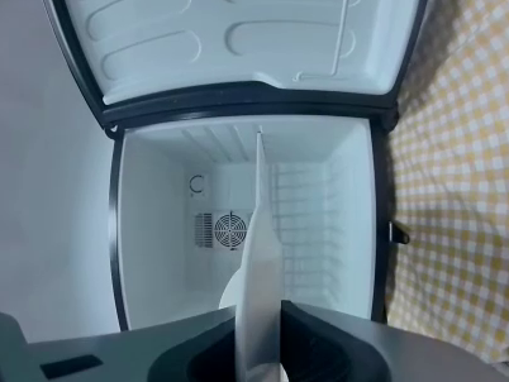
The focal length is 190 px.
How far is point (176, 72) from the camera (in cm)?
19.5
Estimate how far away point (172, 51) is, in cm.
17.5
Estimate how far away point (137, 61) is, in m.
0.177
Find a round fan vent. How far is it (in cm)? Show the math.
Pixel: (229, 228)
Edges: (218, 242), (242, 219)
Size in the image = √((242 - 218)² + (242 - 219)²) = 33 px
Real size ≈ 8.4 cm
Distance = focal length · real size / size in the image = 190 · 8.4 / 33 = 48.4 cm
